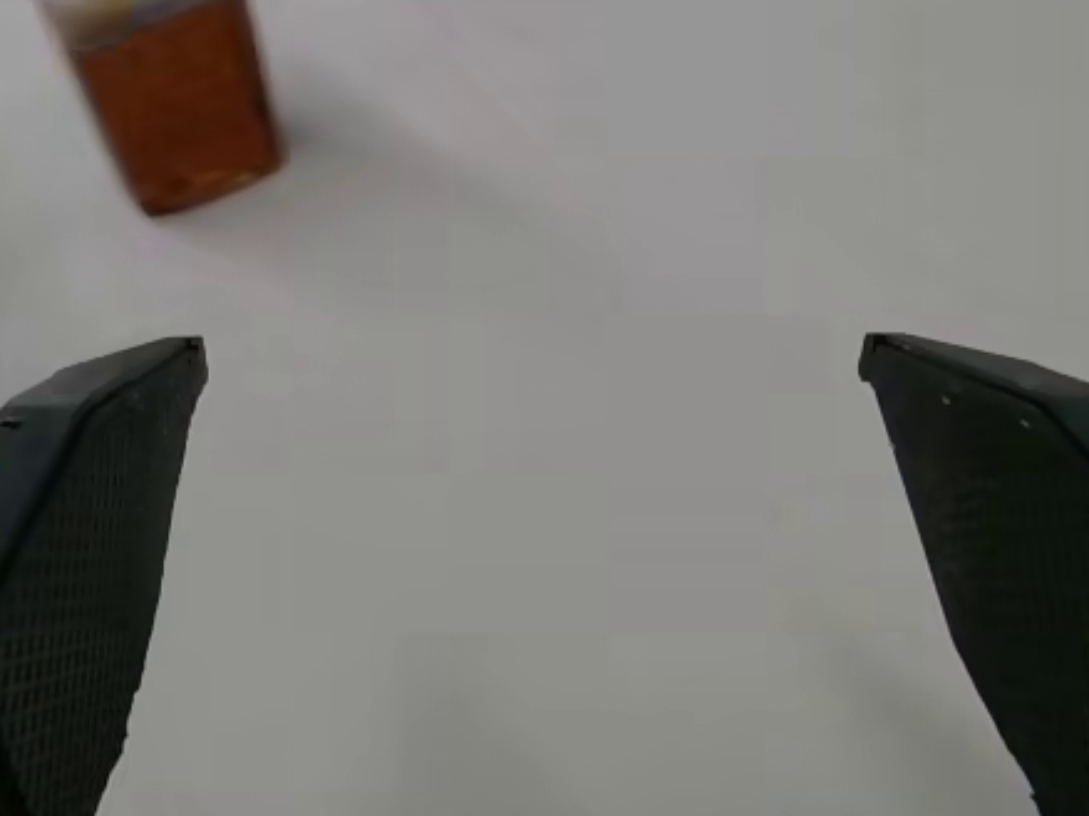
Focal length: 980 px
> Mirror this picture across its horizontal midline: is the drink now left or right of centre?
Left.
> If the image centre were the origin and the x-axis pointed right, would the drink's x value be negative or positive?
Negative.
